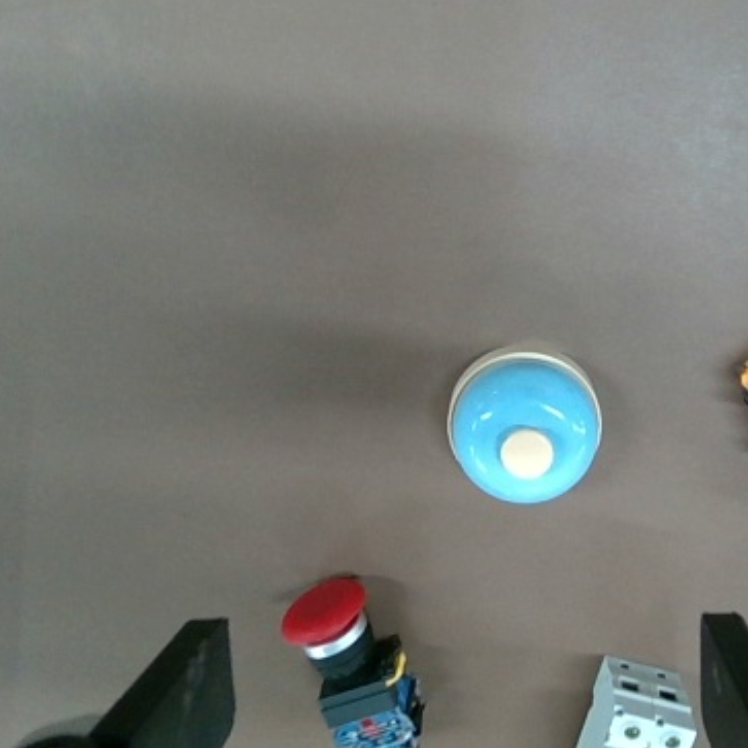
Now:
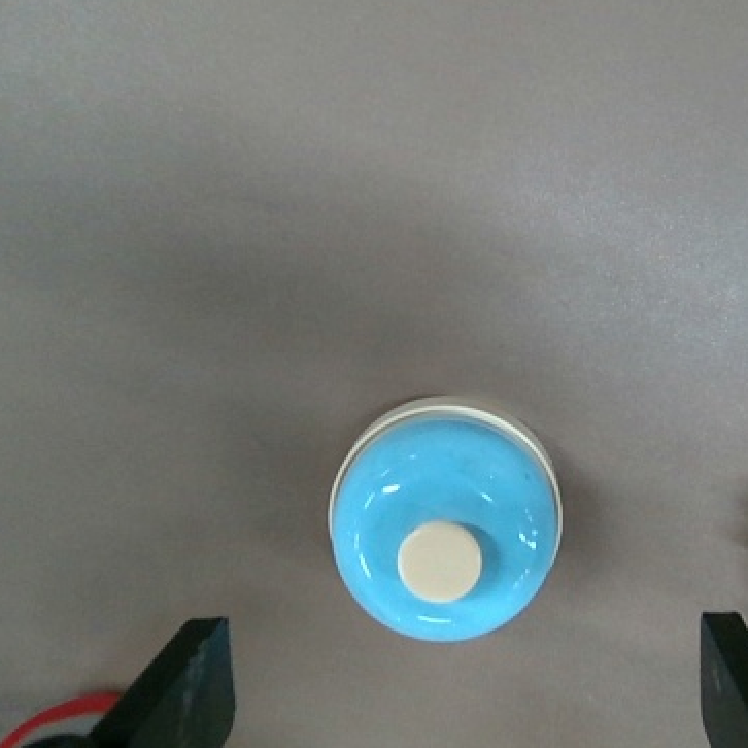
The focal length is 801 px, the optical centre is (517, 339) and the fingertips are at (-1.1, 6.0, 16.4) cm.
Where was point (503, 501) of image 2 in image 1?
[559, 409]
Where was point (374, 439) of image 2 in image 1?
[468, 385]
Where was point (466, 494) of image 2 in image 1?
[536, 409]
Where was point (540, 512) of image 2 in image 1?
[584, 409]
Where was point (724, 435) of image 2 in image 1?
[698, 331]
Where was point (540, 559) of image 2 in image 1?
[590, 438]
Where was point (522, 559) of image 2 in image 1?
[578, 441]
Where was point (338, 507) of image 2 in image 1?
[455, 430]
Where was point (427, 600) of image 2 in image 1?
[522, 478]
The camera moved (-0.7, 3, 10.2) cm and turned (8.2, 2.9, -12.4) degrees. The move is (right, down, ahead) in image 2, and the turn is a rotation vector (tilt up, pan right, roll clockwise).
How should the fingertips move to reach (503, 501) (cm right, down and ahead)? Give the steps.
Match in image 1: (559, 409)
Lens distortion: small, but the shift is too small to rely on once the turn is undone
Depth ≈ 19.4 cm
Right of the camera = (x − centre x) × depth / focal length = (503 − 517) × 19.4 / 801 = -0.3 cm
Down from the camera = (y − centre y) × depth / focal length = (501 − 339) × 19.4 / 801 = 3.9 cm
From the fingertips = (right, down, depth) − fingertips = (-0.3, 3.9, 19.4) − (-1.1, 6.0, 16.4) = (0.8, -2.1, 3.0) cm
Between the fingers? no
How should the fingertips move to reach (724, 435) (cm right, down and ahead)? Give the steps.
Match in image 1: (698, 331)
Lens distortion: small
Corrected for the turn = (698, 331) rotated by (-8.2, -2.9, 12.4) degrees = (643, 480)
Shift in x = 643 − 724 = -81 px
Pixels from centre = 643 − 517 = 126 px
Depth = (focal length × move right − pixels from centre × move ahead) / shift = (801 × (-0.7) − 126 × 10.2) / (-81) = (-560.7 − 1285.2) / (-81) = -1845.9 / (-81) = 22.8 cm
Right of the camera = (x − centre x) × depth / focal length = (724 − 517) × 22.8 / 801 = 5.9 cm
Down from the camera = (y − centre y) × depth / focal length = (435 − 339) × 22.8 / 801 = 2.7 cm
From the fingertips = (right, down, depth) − fingertips = (5.9, 2.7, 22.8) − (-1.1, 6.0, 16.4) = (7.0, -3.3, 6.4) cm
Between the fingers? no
